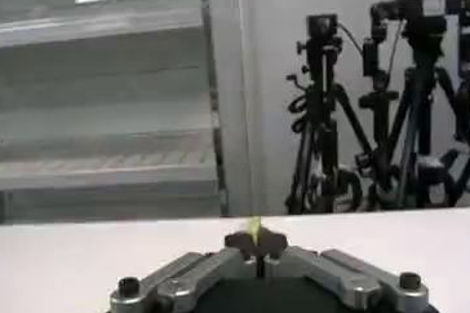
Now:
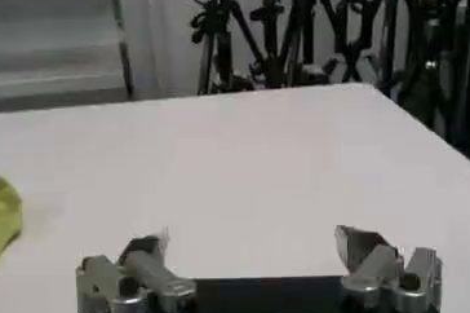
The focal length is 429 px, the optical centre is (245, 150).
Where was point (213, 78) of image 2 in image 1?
[313, 169]
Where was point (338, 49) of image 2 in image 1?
[461, 138]
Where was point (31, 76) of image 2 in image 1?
[123, 164]
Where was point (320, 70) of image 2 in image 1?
[438, 162]
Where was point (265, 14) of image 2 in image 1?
[375, 101]
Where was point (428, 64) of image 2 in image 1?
out of view
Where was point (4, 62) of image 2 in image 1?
[100, 146]
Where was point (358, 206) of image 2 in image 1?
out of view
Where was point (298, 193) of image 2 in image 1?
out of view
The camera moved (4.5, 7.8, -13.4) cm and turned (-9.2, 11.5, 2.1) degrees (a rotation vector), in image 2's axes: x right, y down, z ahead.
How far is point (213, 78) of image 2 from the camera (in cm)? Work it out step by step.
Same point in image 1: (313, 169)
Lens distortion: small
With the camera's turn undone = (313, 169) rotated by (9.2, -11.5, -2.1) degrees = (226, 99)
Shift in y = 99 - 78 = 21 px
Pixels from centre = 99 - 150 = -51 px
Depth = (focal length × move down - pixels from centre × move ahead) / shift = (429 × 7.8 - (-51) × (-13.4)) / 21 = (3346.2 - 683.4) / 21 = 2662.8 / 21 = 126.8 cm
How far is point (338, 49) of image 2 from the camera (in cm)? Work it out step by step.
Same point in image 1: (461, 138)
Lens distortion: small
With the camera's turn undone = (461, 138) rotated by (9.2, -11.5, -2.1) degrees = (363, 65)
Shift in x = 363 - 338 = 25 px
Pixels from centre = 363 - 245 = 118 px
Depth = (focal length × move right - pixels from centre × move ahead) / shift = (429 × 4.5 - 118 × (-13.4)) / 25 = (1930.5 - (-1581.2)) / 25 = 3511.7 / 25 = 140.5 cm
